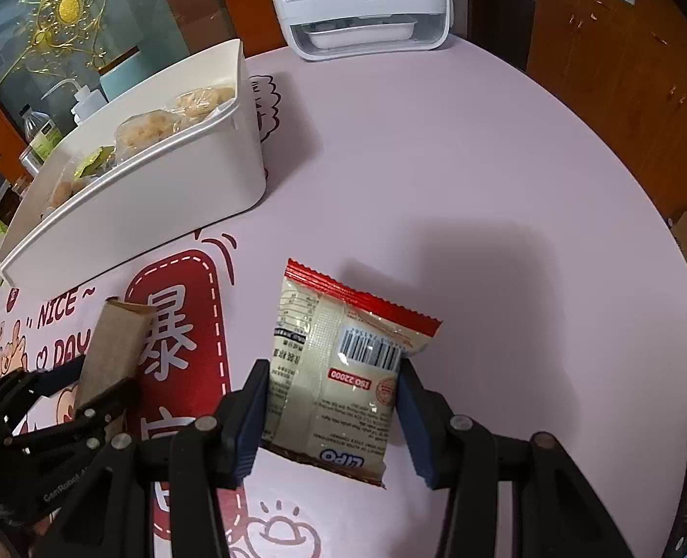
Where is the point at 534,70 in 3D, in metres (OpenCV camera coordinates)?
(1.265, -1.373, 1.278)

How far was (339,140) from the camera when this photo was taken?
0.247m

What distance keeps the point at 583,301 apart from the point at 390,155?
18.6cm

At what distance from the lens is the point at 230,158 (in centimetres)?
16.8

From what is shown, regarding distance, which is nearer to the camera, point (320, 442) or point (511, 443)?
point (511, 443)

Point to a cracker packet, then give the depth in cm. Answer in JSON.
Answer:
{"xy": [331, 377], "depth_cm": 10.7}

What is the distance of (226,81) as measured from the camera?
299mm

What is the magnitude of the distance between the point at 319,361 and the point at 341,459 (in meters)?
0.039

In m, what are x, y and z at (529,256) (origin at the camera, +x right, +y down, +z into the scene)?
(0.126, -0.016, 0.172)

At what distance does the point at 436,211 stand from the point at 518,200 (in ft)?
0.234

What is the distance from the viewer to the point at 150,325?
0.181 m

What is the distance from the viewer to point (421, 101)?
0.272 m

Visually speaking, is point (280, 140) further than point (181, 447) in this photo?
Yes

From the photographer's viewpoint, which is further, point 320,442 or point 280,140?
point 280,140

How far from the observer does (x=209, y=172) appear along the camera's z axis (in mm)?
170

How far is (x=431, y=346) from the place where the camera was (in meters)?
0.154

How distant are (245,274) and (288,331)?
0.092m

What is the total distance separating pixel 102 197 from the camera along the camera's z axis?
0.147 meters
